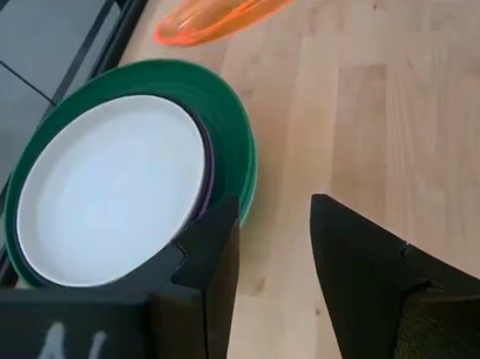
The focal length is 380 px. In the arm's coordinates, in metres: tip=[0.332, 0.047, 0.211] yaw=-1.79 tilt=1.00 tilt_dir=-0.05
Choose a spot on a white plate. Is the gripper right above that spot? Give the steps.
White plate: at (110, 190)
Where the gripper would land: (330, 345)
Gap right in the picture ≈ -0.182 m
Gap up in the picture ≈ 0.133 m
Picture right, in the arm's axes = (cos(yaw), sin(yaw)) = (cos(-1.79), sin(-1.79)) = (-0.217, -0.976)
Picture up, in the arm's axes = (-sin(yaw), cos(yaw)) = (0.976, -0.217)
Move = gap right × picture right + gap up × picture up = -0.182 × (-0.217, -0.976) + 0.133 × (0.976, -0.217) = (0.169, 0.149) m
New position = tip + move = (0.332, 0.047) + (0.169, 0.149) = (0.501, 0.196) m
Length of the move = √(0.169² + 0.149²) = 0.225 m
Lined up (within 0.02 m)? 0.225 ≥ 0.02, so no
